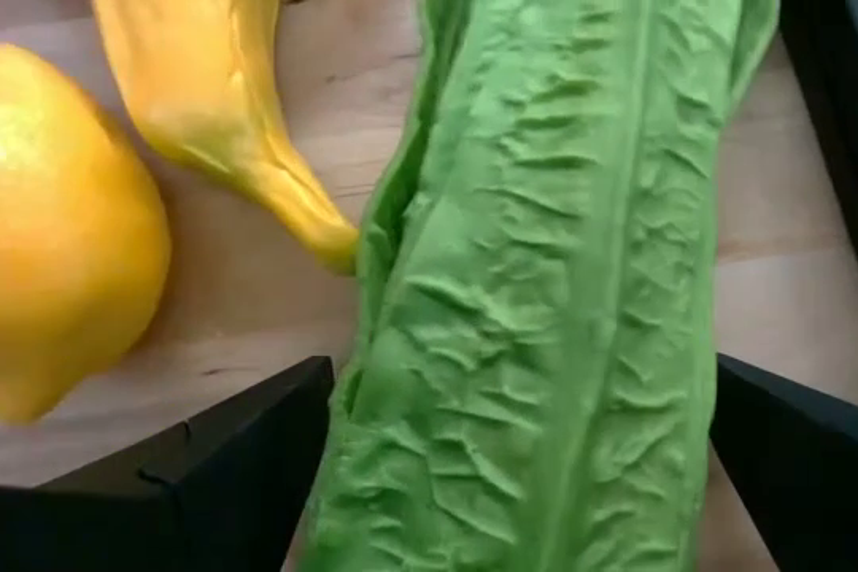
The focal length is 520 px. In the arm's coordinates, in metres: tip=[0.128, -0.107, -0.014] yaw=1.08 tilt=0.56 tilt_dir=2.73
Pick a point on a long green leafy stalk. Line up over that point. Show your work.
Long green leafy stalk: at (560, 286)
Going straight down, the gripper lands at: (524, 374)
Gap right in the picture ≈ 0.004 m
Gap up in the picture ≈ 0.010 m
Picture right, in the arm's axes = (cos(yaw), sin(yaw)) = (cos(1.08), sin(1.08)) = (0.471, 0.882)
Picture up, in the arm's axes = (-sin(yaw), cos(yaw)) = (-0.882, 0.471)
Move = gap right × picture right + gap up × picture up = 0.004 × (0.471, 0.882) + 0.010 × (-0.882, 0.471) = (-0.007, 0.008) m
Target = tip + move = (0.128, -0.107) + (-0.007, 0.008) = (0.121, -0.099) m
Length of the move = √((-0.007)² + 0.008²) = 0.011 m
Already lined up (within 0.02 m)? 0.011 < 0.02, so yes
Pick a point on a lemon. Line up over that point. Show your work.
Lemon: at (35, 239)
Going straight down, the gripper lands at: (524, 374)
Gap right in the picture ≈ -0.077 m
Gap up in the picture ≈ 0.019 m
Picture right, in the arm's axes = (cos(yaw), sin(yaw)) = (cos(1.08), sin(1.08)) = (0.471, 0.882)
Picture up, in the arm's axes = (-sin(yaw), cos(yaw)) = (-0.882, 0.471)
Move = gap right × picture right + gap up × picture up = -0.077 × (0.471, 0.882) + 0.019 × (-0.882, 0.471) = (-0.053, -0.059) m
Target = tip + move = (0.128, -0.107) + (-0.053, -0.059) = (0.075, -0.166) m
Length of the move = √((-0.053)² + (-0.059)²) = 0.079 m
Already lined up (within 0.02 m)? 0.079 ≥ 0.02, so no
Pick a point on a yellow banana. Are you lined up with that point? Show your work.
Yellow banana: at (228, 112)
Going straight down, the gripper lands at: (524, 374)
Gap right in the picture ≈ -0.057 m
Gap up in the picture ≈ 0.050 m
Picture right, in the arm's axes = (cos(yaw), sin(yaw)) = (cos(1.08), sin(1.08)) = (0.471, 0.882)
Picture up, in the arm's axes = (-sin(yaw), cos(yaw)) = (-0.882, 0.471)
Move = gap right × picture right + gap up × picture up = -0.057 × (0.471, 0.882) + 0.050 × (-0.882, 0.471) = (-0.071, -0.027) m
Target = tip + move = (0.128, -0.107) + (-0.071, -0.027) = (0.057, -0.134) m
Length of the move = √((-0.071)² + (-0.027)²) = 0.076 m
Lined up (within 0.02 m)? 0.076 ≥ 0.02, so no
